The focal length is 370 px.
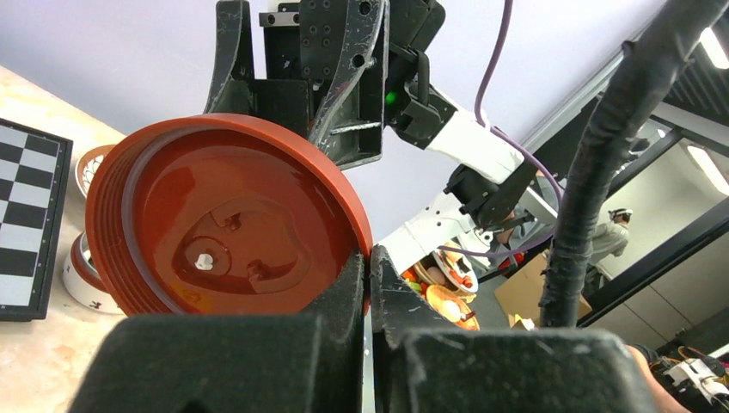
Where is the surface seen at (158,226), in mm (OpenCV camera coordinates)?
(-92, 9, 161)

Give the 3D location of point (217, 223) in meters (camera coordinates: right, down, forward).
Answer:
(-0.065, 0.007, 0.157)

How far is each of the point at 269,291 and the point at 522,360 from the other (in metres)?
0.148

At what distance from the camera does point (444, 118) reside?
0.399 meters

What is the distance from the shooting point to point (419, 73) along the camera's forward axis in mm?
349

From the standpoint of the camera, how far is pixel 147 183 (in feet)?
0.499

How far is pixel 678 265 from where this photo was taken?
3870mm

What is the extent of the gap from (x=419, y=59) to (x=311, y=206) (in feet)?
0.795

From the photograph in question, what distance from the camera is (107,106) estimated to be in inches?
28.66

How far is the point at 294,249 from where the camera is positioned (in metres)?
0.158

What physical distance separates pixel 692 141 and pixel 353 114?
554.6cm

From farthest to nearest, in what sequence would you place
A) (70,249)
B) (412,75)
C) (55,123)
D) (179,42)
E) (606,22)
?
(606,22) → (179,42) → (55,123) → (70,249) → (412,75)

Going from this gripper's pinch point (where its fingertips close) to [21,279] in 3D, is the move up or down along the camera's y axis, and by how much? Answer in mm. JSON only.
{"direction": "down", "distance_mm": 57}

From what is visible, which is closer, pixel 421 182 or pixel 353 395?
pixel 353 395

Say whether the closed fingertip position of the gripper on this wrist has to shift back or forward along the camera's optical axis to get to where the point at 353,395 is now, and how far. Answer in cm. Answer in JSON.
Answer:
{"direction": "back", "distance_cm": 8.8}

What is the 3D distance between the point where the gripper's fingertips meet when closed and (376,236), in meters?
0.838

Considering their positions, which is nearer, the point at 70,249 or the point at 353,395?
the point at 353,395

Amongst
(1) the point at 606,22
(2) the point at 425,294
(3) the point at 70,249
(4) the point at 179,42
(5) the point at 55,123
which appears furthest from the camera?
(2) the point at 425,294

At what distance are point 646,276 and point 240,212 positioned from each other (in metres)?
4.847

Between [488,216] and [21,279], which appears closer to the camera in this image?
[21,279]

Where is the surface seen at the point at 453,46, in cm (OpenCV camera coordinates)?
(16.7, -32.2, 74.6)

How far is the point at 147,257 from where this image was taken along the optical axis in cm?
16.7

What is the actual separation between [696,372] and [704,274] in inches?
156.53

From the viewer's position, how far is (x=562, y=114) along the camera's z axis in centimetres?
84.0

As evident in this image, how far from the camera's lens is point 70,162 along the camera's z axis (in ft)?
1.761

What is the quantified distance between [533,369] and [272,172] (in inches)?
5.02

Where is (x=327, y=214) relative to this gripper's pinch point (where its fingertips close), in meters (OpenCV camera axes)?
(-0.017, -0.016, 0.000)
